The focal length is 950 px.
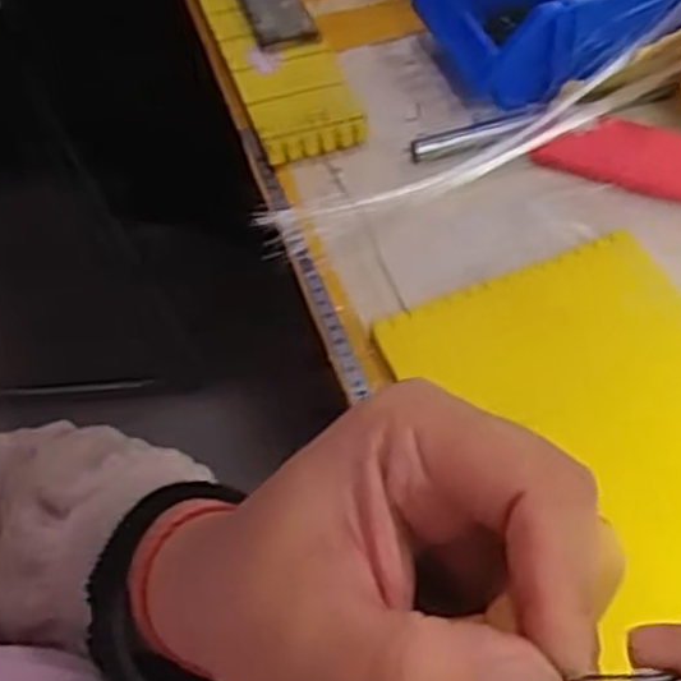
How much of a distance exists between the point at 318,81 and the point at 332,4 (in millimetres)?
120

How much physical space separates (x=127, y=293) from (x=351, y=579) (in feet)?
4.307

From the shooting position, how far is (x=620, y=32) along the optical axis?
576 millimetres

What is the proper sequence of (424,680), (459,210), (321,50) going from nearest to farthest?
1. (424,680)
2. (459,210)
3. (321,50)

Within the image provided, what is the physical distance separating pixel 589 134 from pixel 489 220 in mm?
84

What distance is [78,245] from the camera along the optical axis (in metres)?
1.407

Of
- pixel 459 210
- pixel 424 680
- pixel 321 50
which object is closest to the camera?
pixel 424 680

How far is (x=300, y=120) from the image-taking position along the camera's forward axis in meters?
0.606

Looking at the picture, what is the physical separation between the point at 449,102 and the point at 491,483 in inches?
19.11

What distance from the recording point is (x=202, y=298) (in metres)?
1.463

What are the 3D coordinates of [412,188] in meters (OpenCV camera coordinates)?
(0.045, -0.094, 0.580)

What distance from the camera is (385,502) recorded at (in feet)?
0.636

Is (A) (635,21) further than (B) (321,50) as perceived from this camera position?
No

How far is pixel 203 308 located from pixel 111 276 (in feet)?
0.459

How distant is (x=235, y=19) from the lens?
688mm

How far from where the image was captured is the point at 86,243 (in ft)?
4.613

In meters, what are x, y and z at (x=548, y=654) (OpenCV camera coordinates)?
(0.037, 0.056, 0.166)

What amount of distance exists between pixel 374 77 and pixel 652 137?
202 millimetres

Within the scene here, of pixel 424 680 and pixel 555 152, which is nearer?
pixel 424 680

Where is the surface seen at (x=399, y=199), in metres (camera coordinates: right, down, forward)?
(0.037, -0.086, 0.574)

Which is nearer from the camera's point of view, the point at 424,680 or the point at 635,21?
the point at 424,680

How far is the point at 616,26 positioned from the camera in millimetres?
574

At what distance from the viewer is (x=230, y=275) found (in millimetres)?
1437
